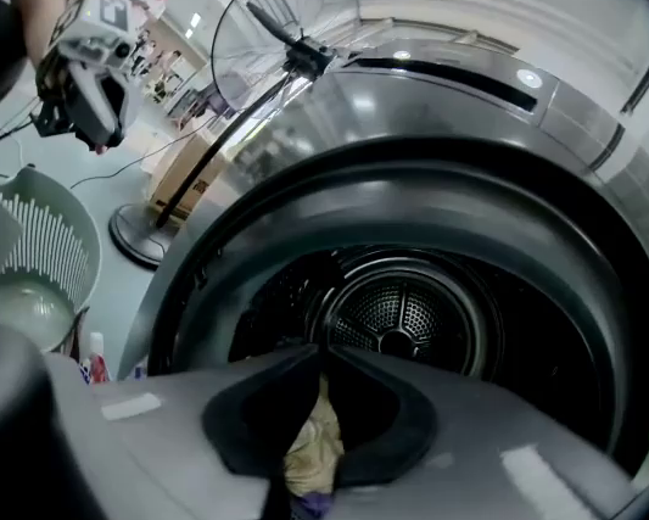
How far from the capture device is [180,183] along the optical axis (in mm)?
744

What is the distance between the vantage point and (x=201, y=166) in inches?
23.60

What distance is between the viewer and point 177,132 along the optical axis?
1.964 metres

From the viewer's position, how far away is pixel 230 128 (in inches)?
22.30

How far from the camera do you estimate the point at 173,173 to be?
2.270 feet

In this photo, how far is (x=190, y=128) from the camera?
711mm

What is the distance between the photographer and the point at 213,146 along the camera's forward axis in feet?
1.902

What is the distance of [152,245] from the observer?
1.913 ft

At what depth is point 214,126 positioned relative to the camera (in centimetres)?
237.5

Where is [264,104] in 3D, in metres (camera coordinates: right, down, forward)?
(-0.232, -0.603, 0.563)
